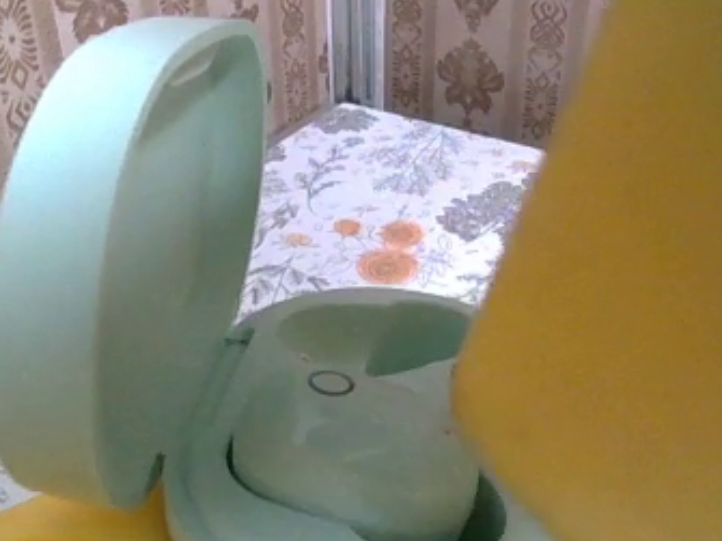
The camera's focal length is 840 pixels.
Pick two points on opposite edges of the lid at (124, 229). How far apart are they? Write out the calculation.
Actual size ≈ 3.9 cm
Edges: (73, 499), (165, 18)
Size in pixels = sqrt((165 - 73)^2 + (499 - 18)^2) = 490 px
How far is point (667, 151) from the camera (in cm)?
3.1
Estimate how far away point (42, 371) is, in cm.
5.5
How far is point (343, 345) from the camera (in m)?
0.10
